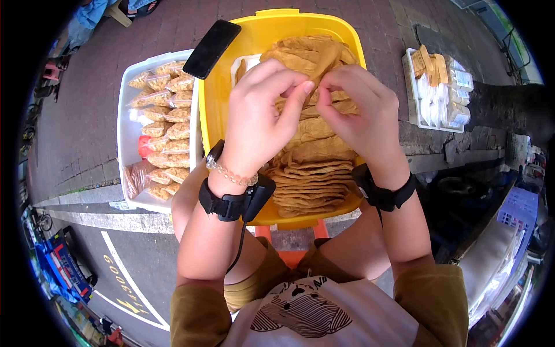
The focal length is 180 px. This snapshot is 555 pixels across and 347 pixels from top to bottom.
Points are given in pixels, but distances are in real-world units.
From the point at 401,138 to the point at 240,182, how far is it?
82.3 centimetres

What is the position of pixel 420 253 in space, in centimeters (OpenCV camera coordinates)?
(20.8, 12.0, 20.9)

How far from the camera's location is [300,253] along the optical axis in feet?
1.882

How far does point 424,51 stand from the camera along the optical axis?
1.452 feet

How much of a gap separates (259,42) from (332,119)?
0.495 m

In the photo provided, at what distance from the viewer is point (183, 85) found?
471 mm

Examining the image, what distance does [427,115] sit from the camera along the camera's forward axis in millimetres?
562

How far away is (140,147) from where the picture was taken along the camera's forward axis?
0.570 meters

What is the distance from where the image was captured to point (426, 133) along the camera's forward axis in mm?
709

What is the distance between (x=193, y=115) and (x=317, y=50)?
0.419 metres

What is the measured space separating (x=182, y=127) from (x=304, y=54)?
45.5 cm

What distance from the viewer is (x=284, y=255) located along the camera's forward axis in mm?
560

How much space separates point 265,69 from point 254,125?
0.056m

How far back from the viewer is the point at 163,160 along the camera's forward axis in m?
0.536

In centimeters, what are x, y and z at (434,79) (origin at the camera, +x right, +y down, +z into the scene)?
(63.9, -44.2, 49.2)

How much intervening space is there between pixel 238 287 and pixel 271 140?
0.325 m

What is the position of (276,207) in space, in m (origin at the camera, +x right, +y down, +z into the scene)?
(-0.037, 0.081, 0.489)

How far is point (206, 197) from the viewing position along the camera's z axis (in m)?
0.180
